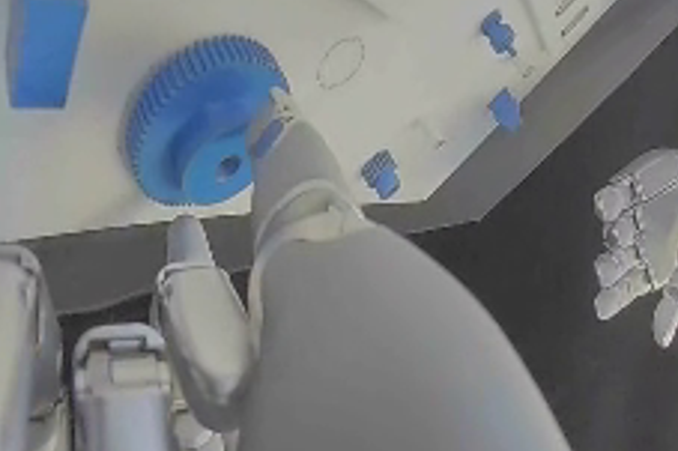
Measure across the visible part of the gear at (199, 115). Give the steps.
Real span ≈ 5.5 cm
Opposite edges: (164, 207), (230, 37)
Apparent span = √((230 - 164)² + (207 - 37)²) = 182 px
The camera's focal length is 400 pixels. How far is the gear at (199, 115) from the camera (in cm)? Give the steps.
Distance from the camera = focal length × real span / apparent span = 400 × 5.5 / 182 = 12.1 cm
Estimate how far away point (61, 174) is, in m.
0.119
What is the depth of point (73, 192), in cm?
12.9
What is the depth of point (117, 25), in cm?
9.1
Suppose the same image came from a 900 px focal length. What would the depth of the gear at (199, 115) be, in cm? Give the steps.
Distance from the camera = focal length × real span / apparent span = 900 × 5.5 / 182 = 27.2 cm
